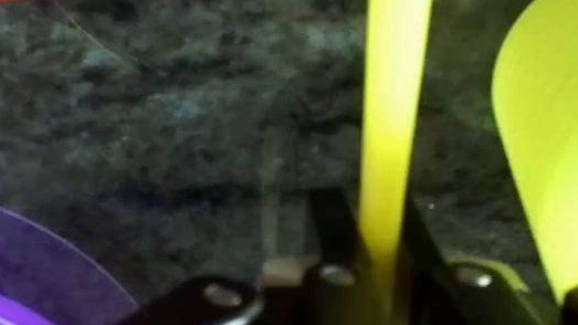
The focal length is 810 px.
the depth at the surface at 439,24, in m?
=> Roughly 0.197 meters.
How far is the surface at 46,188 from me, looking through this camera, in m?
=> The camera is 0.200 meters from the surface at 46,188.
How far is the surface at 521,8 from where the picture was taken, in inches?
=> Around 7.8 inches.
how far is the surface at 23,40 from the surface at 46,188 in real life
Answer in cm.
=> About 3.9 centimeters apart.
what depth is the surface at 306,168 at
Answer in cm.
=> Approximately 20.8 centimeters.
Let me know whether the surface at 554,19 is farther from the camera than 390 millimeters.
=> No
